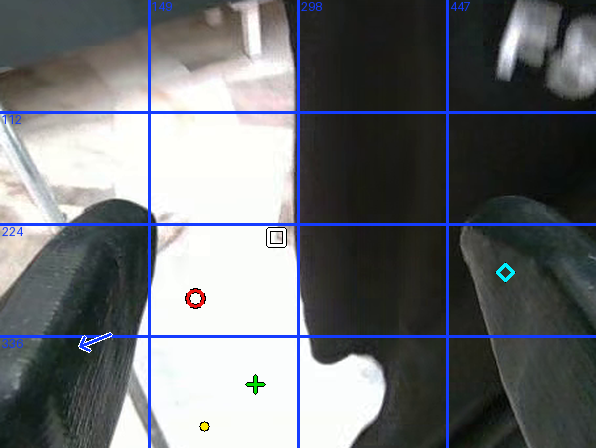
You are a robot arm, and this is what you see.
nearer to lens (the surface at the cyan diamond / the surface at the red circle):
The surface at the cyan diamond
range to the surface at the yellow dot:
84.4 cm
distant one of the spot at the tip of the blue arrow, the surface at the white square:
The surface at the white square
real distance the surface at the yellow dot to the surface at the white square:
39.9 cm
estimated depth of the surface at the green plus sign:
89.2 cm
